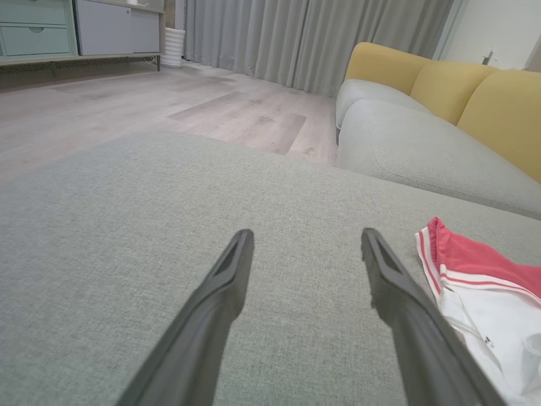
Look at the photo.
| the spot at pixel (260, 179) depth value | 34.5 centimetres |
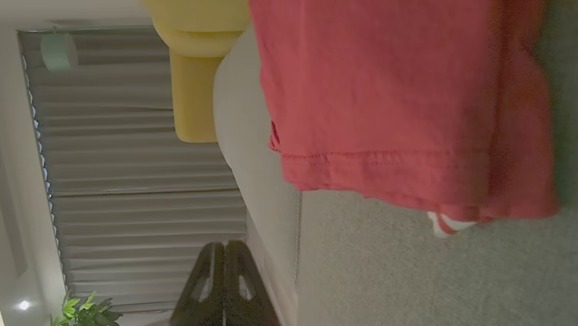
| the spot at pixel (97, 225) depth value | 365.1 centimetres |
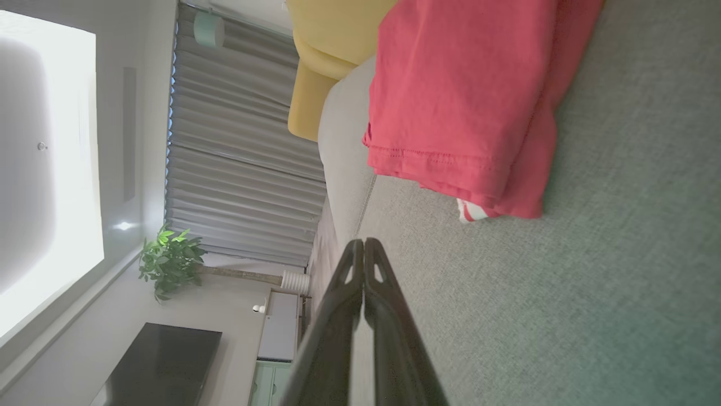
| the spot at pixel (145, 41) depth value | 291.3 centimetres |
